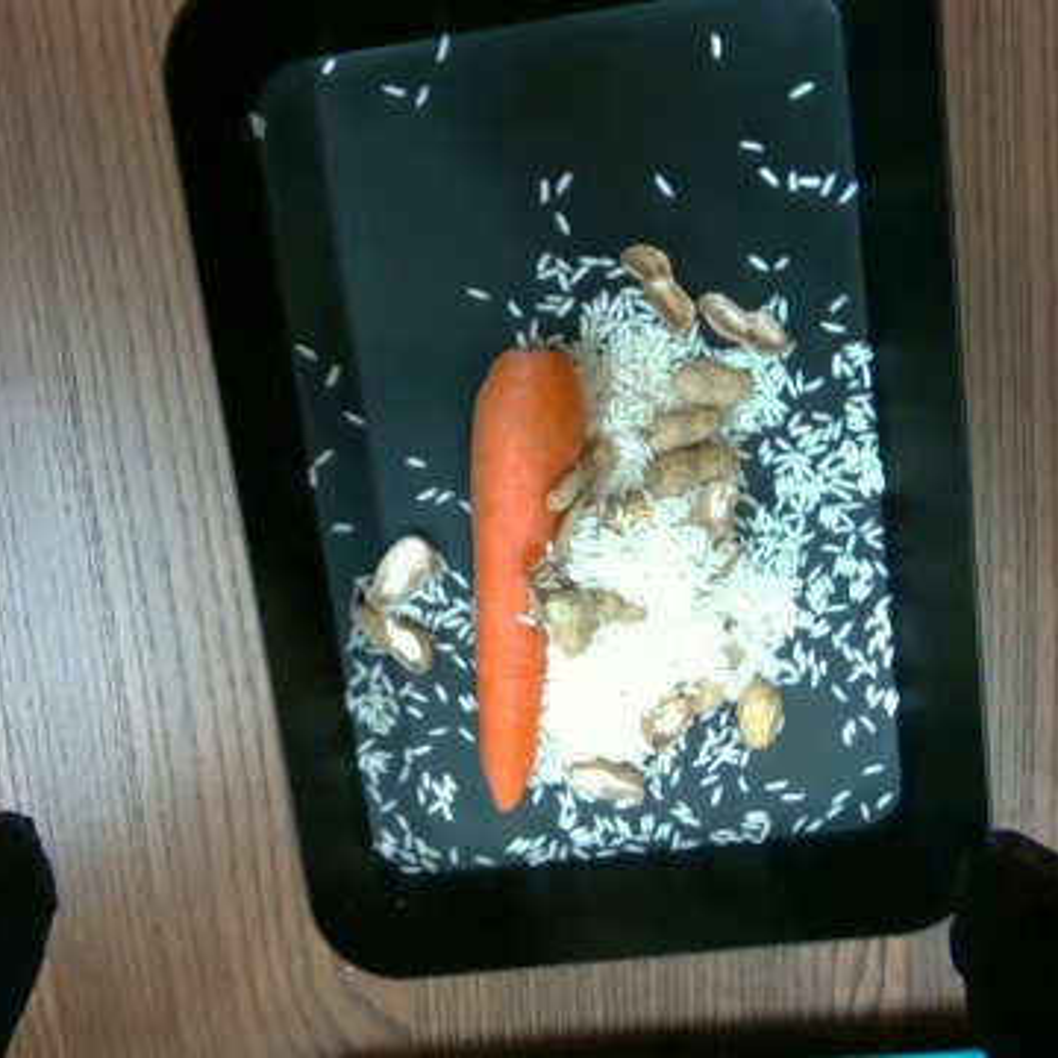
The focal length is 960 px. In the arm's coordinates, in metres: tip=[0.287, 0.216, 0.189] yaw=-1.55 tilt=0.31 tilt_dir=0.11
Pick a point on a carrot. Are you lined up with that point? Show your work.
Carrot: pixel (521, 574)
Spot straight below the gripper: (520, 568)
Offset right in the picture: about 0.000 m
Offset up in the picture: about -0.002 m
Picture right, in the arm's axes = (cos(yaw), sin(yaw)) = (cos(-1.55), sin(-1.55)) = (0.021, -1.000)
Picture up, in the arm's axes = (-sin(yaw), cos(yaw)) = (1.000, 0.021)
Move = offset right * picture right + offset up * picture up = 0.000 * (0.021, -1.000) + (-0.002) * (1.000, 0.021) = (-0.002, 0.000) m
New position = tip + move = (0.287, 0.216) + (-0.002, 0.000) = (0.285, 0.216) m
Length of the move = sqrt((-0.002)^2 + 0.000^2) = 0.002 m
Lined up (within 0.02 m)? 0.002 < 0.02, so yes
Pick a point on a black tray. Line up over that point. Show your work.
Black tray: pixel (263, 442)
Spot straight below the gripper: (520, 568)
Offset right in the picture: about -0.077 m
Offset up in the picture: about 0.032 m
Picture right, in the arm's axes = (cos(yaw), sin(yaw)) = (cos(-1.55), sin(-1.55)) = (0.021, -1.000)
Picture up, in the arm's axes = (-sin(yaw), cos(yaw)) = (1.000, 0.021)
Move = offset right * picture right + offset up * picture up = -0.077 * (0.021, -1.000) + 0.032 * (1.000, 0.021) = (0.030, 0.078) m
New position = tip + move = (0.287, 0.216) + (0.030, 0.078) = (0.317, 0.294) m
Length of the move = sqrt(0.030^2 + 0.078^2) = 0.084 m
Already lined up (within 0.02 m)? 0.084 >= 0.02, so no
